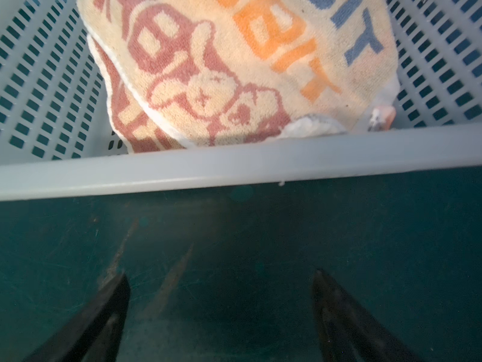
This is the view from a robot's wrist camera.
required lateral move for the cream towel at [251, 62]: Right
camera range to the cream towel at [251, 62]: 5 in
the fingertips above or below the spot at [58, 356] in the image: Above
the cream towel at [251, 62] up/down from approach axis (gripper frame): Up 3 in
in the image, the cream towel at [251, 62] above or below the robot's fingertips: Above
